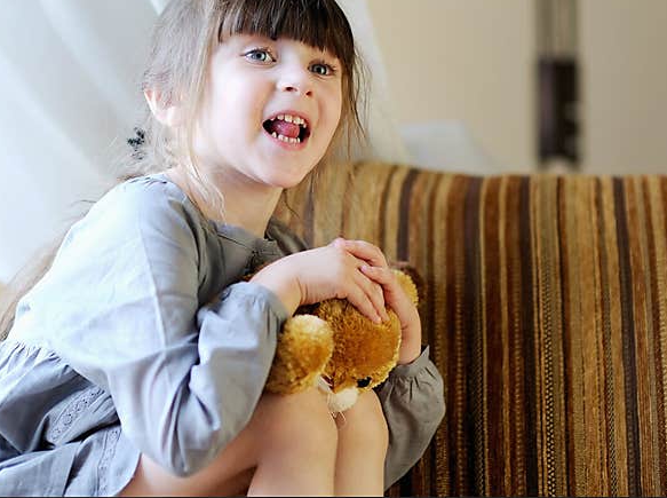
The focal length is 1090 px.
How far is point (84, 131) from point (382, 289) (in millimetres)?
396

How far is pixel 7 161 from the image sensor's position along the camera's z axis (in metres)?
1.05

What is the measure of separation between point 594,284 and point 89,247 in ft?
1.62

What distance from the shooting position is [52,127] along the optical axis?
1.05 m

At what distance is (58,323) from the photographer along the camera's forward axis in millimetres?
760

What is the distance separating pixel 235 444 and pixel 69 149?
1.40 ft

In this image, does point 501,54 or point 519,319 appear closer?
point 519,319

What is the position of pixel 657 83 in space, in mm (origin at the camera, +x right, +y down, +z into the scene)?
(809, -416, 2735)

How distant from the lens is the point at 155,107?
0.89 m

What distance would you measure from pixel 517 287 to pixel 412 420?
195 millimetres

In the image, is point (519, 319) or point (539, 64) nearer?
point (519, 319)

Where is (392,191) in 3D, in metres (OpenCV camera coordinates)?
(0.06, -0.06, 1.09)

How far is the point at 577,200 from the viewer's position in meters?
1.08

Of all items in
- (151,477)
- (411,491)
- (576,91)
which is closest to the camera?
(151,477)

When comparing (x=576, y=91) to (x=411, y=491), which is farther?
(x=576, y=91)

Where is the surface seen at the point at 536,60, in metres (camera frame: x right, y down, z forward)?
(0.49, -0.46, 2.64)

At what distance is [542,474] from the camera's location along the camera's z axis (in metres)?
1.00

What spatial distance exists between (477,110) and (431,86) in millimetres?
141

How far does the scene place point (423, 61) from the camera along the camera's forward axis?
2700mm

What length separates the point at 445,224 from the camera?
107 cm

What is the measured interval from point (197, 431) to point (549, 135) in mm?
1836

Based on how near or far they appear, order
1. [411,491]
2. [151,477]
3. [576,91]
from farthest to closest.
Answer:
[576,91] > [411,491] > [151,477]

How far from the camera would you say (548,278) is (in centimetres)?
104
